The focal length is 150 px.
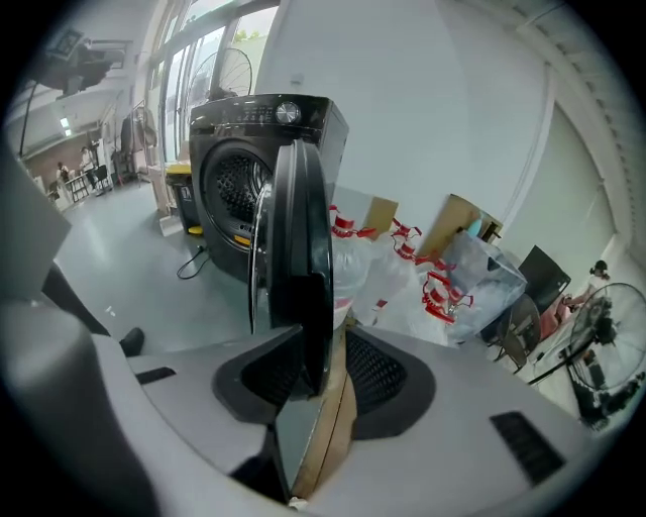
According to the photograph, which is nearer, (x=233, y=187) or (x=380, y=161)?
(x=233, y=187)

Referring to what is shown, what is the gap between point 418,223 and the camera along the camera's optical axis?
1158 mm

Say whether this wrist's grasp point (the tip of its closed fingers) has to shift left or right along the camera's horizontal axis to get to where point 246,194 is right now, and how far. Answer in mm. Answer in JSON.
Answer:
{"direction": "left", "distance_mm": 327}

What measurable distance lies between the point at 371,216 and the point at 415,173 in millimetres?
473

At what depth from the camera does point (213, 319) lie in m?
0.623

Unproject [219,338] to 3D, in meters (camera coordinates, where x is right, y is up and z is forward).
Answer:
(-0.493, -0.401, 0.569)

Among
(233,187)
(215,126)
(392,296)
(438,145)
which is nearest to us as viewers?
(215,126)

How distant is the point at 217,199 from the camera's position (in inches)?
23.63

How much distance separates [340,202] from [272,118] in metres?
0.705

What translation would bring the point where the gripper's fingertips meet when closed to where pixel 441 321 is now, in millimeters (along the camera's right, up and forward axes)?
(430, -201, 347)

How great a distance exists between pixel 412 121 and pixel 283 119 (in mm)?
998

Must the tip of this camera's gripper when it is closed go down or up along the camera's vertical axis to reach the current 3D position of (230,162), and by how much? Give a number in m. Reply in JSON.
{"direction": "up", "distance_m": 0.399}

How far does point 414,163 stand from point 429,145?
6.78 inches

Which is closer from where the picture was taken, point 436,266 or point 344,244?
point 344,244

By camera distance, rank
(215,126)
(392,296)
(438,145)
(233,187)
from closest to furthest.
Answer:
(215,126), (233,187), (392,296), (438,145)

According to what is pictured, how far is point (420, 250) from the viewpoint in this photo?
4.182 feet

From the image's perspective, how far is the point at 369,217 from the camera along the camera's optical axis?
3.924 feet

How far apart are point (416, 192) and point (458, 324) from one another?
1.003 metres

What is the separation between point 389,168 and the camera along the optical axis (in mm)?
1004

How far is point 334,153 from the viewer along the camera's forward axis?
0.590 meters

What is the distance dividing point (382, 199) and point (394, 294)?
765mm

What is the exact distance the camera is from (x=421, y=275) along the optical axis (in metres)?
0.655

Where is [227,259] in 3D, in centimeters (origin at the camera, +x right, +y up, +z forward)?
(-54.6, -3.7, 76.5)

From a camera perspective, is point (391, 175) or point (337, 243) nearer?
point (337, 243)

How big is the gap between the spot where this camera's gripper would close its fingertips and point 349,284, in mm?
428

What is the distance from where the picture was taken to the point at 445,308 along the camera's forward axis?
469mm

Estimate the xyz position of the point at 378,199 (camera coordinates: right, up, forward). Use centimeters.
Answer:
(40.4, 41.1, 111.7)
